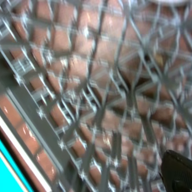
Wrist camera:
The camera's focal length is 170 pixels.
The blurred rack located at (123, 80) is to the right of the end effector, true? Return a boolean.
True

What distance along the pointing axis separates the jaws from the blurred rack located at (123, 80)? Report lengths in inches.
Roughly 7 inches

